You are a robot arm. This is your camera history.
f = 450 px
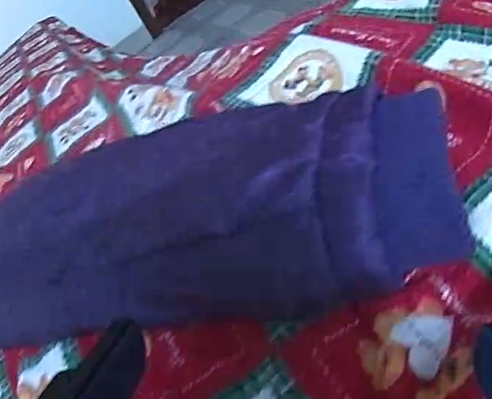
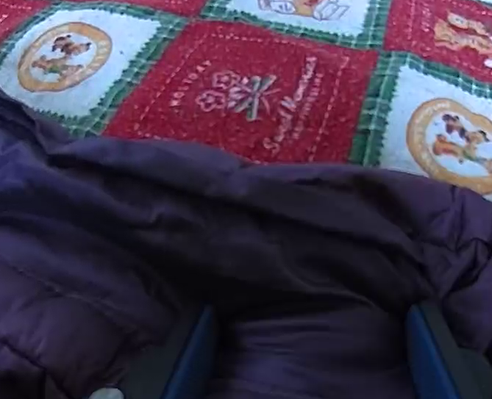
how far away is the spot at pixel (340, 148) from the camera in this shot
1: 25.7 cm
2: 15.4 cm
2: 15.4 cm
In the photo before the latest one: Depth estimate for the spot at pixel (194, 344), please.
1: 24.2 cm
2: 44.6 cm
1: 24.2 cm
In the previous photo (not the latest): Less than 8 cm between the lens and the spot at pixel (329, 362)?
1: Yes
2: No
2: No
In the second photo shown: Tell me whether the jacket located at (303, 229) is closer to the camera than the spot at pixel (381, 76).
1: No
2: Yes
2: Yes
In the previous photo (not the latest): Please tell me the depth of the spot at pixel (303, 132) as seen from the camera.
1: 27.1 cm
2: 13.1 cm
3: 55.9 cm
1: 27.1 cm
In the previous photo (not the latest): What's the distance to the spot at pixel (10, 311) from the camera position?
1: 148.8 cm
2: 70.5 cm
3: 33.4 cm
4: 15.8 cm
3: 33.4 cm
